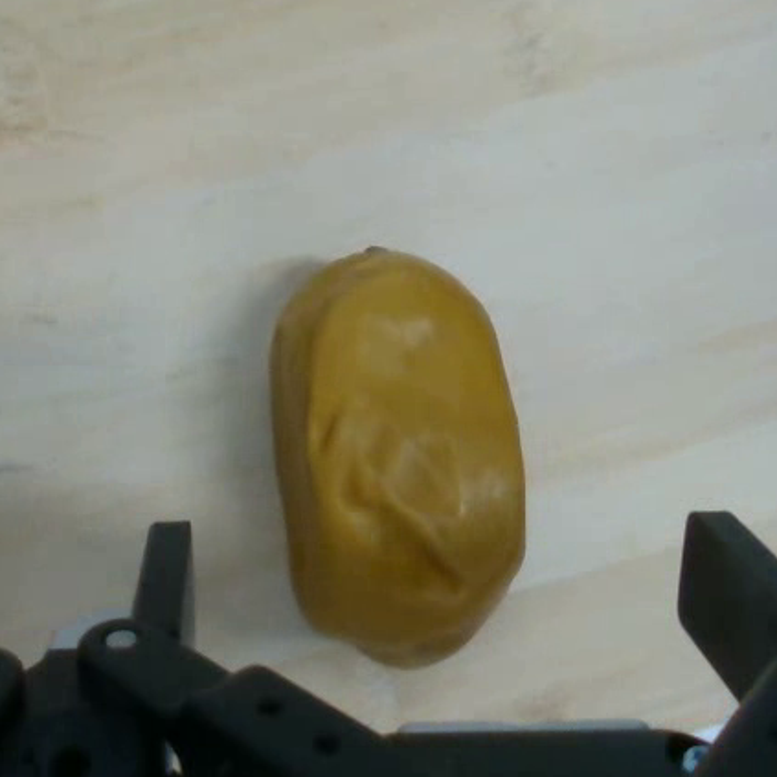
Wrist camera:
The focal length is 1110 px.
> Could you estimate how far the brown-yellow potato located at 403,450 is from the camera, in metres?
around 0.204 m
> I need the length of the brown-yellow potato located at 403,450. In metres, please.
around 0.084 m
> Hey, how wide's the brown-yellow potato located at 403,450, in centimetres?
around 4.6 cm
